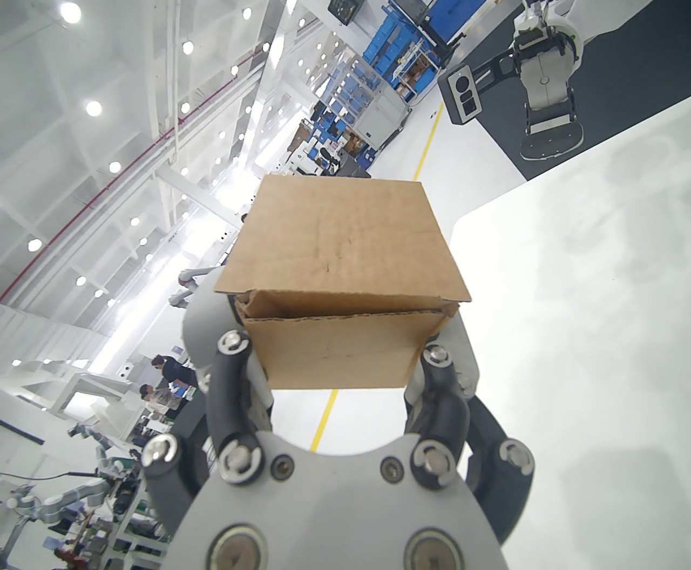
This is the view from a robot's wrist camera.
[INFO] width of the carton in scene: 8 centimetres
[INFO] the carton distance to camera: 9 centimetres
